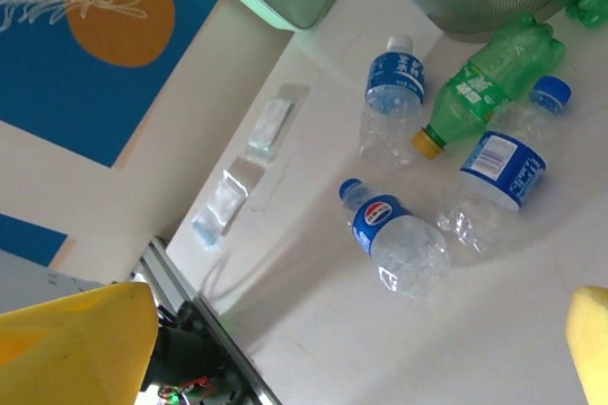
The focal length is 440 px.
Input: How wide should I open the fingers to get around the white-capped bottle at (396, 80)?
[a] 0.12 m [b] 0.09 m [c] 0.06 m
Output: [c] 0.06 m
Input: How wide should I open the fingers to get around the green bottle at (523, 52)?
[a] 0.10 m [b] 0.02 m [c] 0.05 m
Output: [c] 0.05 m
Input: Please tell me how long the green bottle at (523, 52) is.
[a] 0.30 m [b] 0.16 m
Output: [b] 0.16 m
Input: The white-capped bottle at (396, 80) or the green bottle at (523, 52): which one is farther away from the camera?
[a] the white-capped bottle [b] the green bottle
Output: [a] the white-capped bottle
